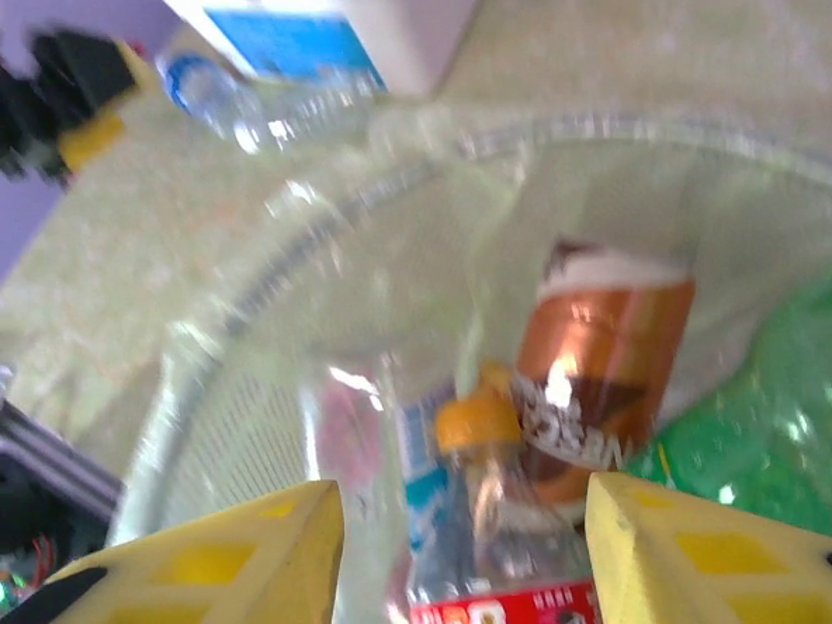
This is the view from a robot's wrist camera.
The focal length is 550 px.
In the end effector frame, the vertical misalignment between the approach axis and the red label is 8 cm down.
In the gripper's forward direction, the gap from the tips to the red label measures 3 cm.
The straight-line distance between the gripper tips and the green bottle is 9 cm.
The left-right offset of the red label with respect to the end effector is 3 cm to the right.
